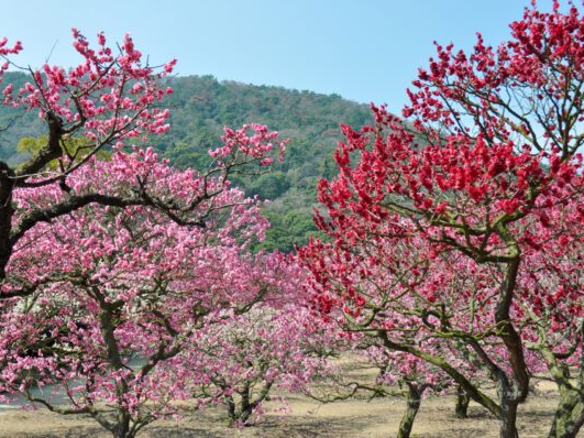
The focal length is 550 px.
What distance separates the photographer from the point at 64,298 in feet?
39.7

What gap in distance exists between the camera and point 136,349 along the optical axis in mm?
12939

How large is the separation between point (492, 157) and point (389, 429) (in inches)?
479

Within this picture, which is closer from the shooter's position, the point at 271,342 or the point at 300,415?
the point at 271,342

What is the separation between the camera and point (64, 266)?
365 inches

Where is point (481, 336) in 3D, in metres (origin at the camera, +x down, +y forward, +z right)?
(1.31, 6.22, 2.12)

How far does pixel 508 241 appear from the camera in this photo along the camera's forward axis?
6189 mm

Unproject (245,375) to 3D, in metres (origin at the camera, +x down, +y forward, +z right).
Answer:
(3.77, 13.29, -1.11)

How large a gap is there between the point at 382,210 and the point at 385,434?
10.6 m

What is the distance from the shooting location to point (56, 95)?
23.7 feet

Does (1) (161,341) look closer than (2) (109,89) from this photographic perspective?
No

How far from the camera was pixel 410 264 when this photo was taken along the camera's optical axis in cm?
714

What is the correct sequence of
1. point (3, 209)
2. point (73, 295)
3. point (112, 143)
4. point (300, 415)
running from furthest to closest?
point (300, 415) > point (73, 295) > point (112, 143) > point (3, 209)

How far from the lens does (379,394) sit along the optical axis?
1270cm

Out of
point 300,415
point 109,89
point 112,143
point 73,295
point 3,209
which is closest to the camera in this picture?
point 3,209

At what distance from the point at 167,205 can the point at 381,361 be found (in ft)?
33.0

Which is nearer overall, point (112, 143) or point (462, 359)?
point (112, 143)

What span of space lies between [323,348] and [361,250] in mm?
7746

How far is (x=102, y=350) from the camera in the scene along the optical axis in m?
11.0

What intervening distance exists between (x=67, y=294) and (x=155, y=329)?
193 cm

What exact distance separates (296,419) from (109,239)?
950 cm

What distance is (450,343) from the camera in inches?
480

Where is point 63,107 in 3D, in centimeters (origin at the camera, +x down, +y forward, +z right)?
(-163, 804, -335)
